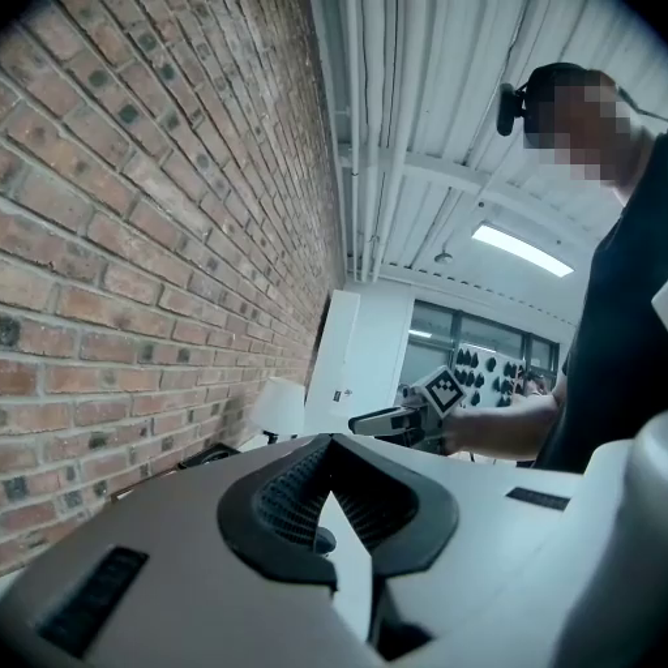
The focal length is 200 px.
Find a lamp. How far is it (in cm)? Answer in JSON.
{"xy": [279, 407], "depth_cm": 65.9}
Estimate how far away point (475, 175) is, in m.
1.105
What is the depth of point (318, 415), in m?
1.752
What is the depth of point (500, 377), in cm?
297.2
